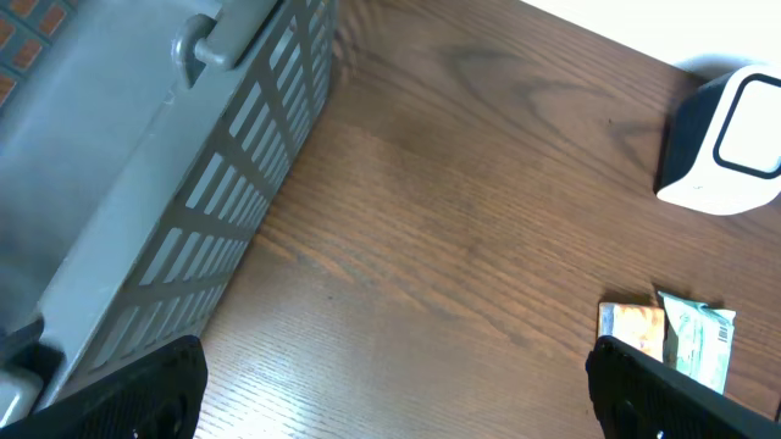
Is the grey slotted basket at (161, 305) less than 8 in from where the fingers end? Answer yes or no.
yes
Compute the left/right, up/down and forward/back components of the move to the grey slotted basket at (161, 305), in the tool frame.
left by 4.5 in, then down by 2.0 in, then forward by 3.4 in
